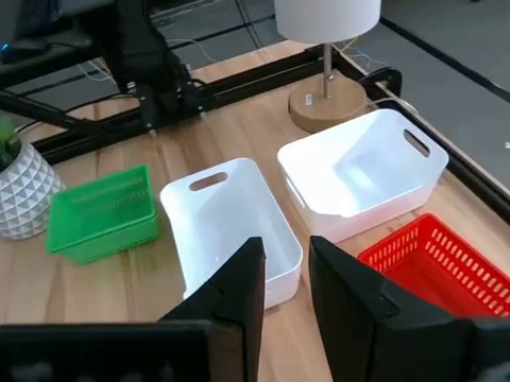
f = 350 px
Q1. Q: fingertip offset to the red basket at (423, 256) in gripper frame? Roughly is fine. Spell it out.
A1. Right twenty centimetres; down eighteen centimetres; forward twenty-nine centimetres.

